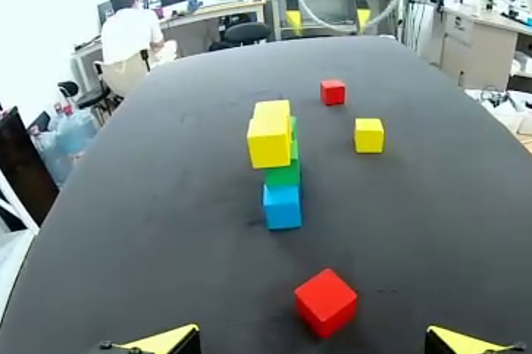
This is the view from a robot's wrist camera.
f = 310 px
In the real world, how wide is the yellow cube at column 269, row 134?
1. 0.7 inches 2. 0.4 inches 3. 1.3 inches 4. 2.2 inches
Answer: 3
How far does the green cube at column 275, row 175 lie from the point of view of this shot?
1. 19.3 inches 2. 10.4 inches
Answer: 2
